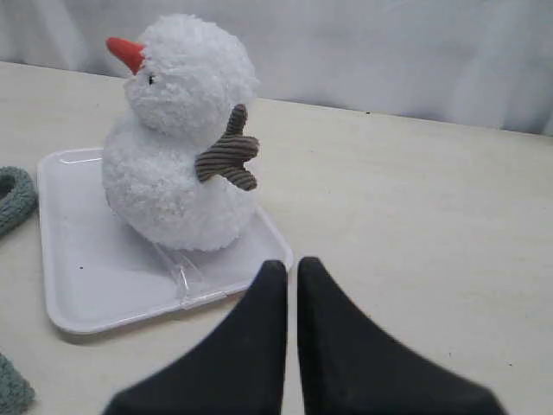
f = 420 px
point-to-point distance the spot at pixel [54, 150]–the spot at pixel [140, 212] (cm): 23
nearer of the spot at pixel [239, 329] and the spot at pixel [514, 114]: spot at pixel [239, 329]
spatial distance the spot at pixel [239, 329] to the spot at pixel [347, 116] (cm): 66
the spot at pixel [143, 228] distance from the spot at pixel [113, 368] (cm): 11
more distant of the spot at pixel [54, 150] / the spot at pixel [347, 116]: spot at pixel [347, 116]
camera depth of the spot at pixel [113, 368] (cm): 29
camera depth of the spot at pixel [140, 212] (cm): 34
